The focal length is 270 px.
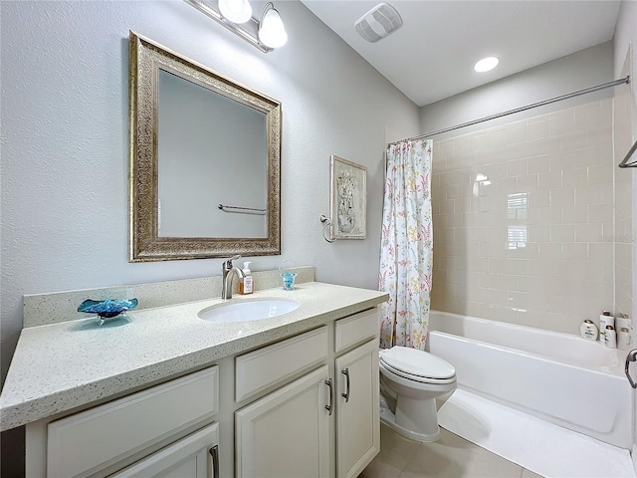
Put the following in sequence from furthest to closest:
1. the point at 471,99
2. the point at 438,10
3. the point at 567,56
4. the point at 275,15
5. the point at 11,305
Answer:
1. the point at 471,99
2. the point at 567,56
3. the point at 438,10
4. the point at 275,15
5. the point at 11,305

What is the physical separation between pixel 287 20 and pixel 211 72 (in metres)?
0.71

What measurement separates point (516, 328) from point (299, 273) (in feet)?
6.47

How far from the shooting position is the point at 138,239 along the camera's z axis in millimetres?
1016

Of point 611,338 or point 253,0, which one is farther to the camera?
point 611,338

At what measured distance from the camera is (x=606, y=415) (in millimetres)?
1526

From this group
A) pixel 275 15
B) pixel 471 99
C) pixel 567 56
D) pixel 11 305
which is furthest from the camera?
pixel 471 99

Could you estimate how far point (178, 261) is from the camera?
1136mm

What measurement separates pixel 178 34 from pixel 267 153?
1.98 feet

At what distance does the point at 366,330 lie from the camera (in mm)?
1229

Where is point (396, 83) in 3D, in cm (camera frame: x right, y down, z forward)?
(72, -143, 245)

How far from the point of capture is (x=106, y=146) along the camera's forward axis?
955mm

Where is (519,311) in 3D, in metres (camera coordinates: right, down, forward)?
(1.72, 0.62, 2.29)

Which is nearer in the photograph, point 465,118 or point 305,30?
point 305,30

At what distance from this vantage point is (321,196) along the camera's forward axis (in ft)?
5.82

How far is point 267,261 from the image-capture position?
1.46 meters

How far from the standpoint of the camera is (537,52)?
2035mm

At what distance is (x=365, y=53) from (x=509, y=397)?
8.98ft

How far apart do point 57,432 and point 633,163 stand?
2045 millimetres

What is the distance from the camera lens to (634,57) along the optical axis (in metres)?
1.36

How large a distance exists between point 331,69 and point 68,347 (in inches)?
79.2

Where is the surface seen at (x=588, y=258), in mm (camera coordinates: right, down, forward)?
(2024, 145, 2000)
